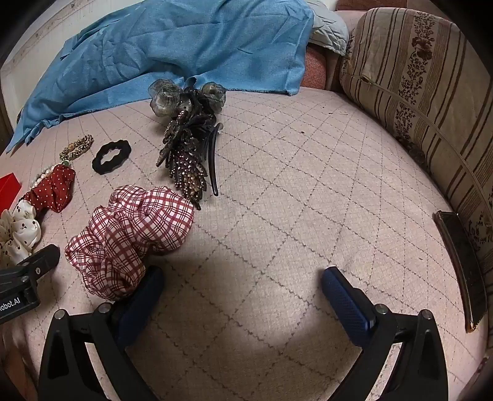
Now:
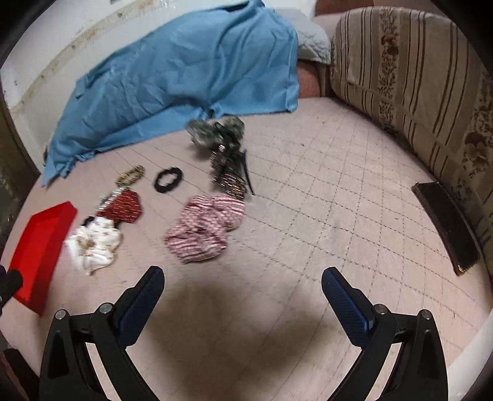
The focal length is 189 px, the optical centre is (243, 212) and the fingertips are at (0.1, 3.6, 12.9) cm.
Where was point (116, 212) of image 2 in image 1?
[41, 196]
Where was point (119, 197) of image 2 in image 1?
[50, 176]
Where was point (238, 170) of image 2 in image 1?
[202, 152]
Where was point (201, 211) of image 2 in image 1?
[121, 213]
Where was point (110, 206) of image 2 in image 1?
[36, 188]
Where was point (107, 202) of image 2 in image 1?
[38, 181]
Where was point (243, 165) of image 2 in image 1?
[209, 145]
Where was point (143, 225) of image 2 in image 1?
[67, 218]
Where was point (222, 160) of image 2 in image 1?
[175, 131]
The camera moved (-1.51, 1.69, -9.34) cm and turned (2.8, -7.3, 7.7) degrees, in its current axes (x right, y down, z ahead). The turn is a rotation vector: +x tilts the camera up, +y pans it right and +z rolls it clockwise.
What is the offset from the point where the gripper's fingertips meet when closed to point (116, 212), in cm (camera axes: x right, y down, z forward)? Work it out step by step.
Same point in image 1: (41, 196)
Lens distortion: too large to triangulate
Depth by eye ≈ 23.5 cm
Right of the camera ≈ -18.8 cm
Down from the camera ≈ -0.1 cm
From the fingertips = (right, down, depth) - fingertips = (-18.8, -0.1, 23.5) - (0.1, 3.6, 12.9) = (-18.9, -3.7, 10.6) cm
Between the fingers? no
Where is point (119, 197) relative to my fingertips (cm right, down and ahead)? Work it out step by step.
Same point in image 1: (50, 176)
Lens distortion: too large to triangulate
Depth by eye ≈ 25.2 cm
Right of the camera ≈ -19.5 cm
Down from the camera ≈ -2.4 cm
From the fingertips = (right, down, depth) - fingertips = (-19.5, -2.4, 25.2) - (0.1, 3.6, 12.9) = (-19.6, -6.0, 12.3) cm
Between the fingers? no
